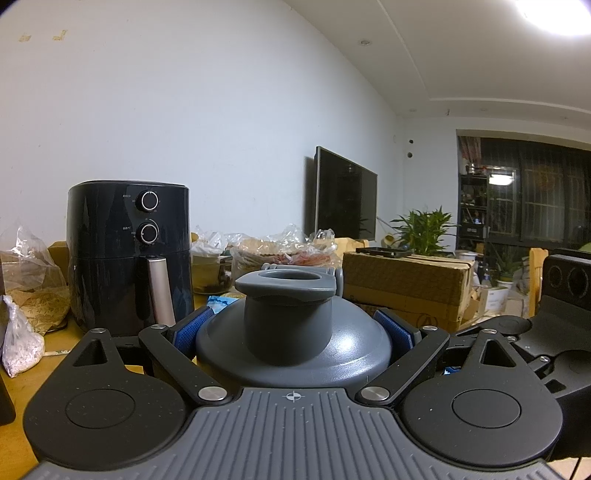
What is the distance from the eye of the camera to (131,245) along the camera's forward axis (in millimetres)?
406

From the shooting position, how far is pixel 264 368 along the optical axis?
0.083 m

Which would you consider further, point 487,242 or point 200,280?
point 487,242

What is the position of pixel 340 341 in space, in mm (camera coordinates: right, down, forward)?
(16, 31, 87)

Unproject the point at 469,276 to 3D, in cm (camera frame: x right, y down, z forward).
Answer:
(30.7, 4.8, 40.5)

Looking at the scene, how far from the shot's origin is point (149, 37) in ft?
2.246

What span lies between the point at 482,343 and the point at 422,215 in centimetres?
205.1

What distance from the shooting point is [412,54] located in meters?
1.658

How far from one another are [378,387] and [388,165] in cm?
288.8

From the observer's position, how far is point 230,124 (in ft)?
3.553

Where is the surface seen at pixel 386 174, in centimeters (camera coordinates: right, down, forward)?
(96.6, -77.1, 263.6)

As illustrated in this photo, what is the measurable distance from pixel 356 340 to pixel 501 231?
3582 mm

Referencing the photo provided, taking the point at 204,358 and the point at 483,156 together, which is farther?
the point at 483,156

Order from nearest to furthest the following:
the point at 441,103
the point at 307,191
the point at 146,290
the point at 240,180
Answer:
the point at 146,290 → the point at 240,180 → the point at 307,191 → the point at 441,103

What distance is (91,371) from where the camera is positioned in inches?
2.30

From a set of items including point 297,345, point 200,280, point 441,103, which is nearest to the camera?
point 297,345

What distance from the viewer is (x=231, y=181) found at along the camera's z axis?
3.729 ft

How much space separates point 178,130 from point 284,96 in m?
0.693

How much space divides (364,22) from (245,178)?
1.436 m

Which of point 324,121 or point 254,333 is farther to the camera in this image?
point 324,121

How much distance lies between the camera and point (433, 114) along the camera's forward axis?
8.867 feet

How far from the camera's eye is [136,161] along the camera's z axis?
0.784 meters

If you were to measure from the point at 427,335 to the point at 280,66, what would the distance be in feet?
5.168
